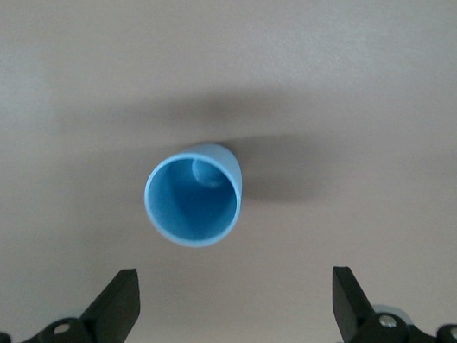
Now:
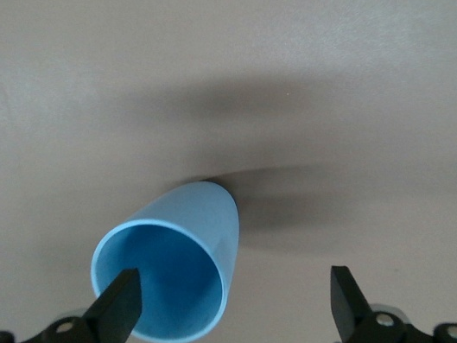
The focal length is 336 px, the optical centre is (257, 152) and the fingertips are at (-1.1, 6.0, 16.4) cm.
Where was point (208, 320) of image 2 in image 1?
[223, 229]
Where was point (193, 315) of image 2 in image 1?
[214, 229]
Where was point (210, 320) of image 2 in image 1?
[224, 229]
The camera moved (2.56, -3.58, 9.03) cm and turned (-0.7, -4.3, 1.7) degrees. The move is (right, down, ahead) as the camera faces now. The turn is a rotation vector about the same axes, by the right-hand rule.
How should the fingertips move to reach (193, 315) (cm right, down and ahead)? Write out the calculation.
Same point in image 1: (214, 229)
Lens distortion: small
With the camera's turn undone = (214, 229) rotated by (0.7, 4.3, -1.7) degrees = (242, 225)
Parallax in y = 225 - 315 = -90 px
Pixels from centre = 225 - 152 = 73 px
Depth = (focal length * move down - pixels from centre * move ahead) / parallax = (336 * (-3.58) - 73 * 9.03) / (-90) = (-1202.88 - 659.19) / (-90) = -1862.07 / (-90) = 20.7 cm
Right of the camera ≈ -4.0 cm
Down from the camera ≈ 10.2 cm
Offset = (right, down, depth) - fingertips = (-4.0, 10.2, 20.7) - (-1.1, 6.0, 16.4) = (-2.9, 4.2, 4.3) cm
Is that point where the fingertips would close? no
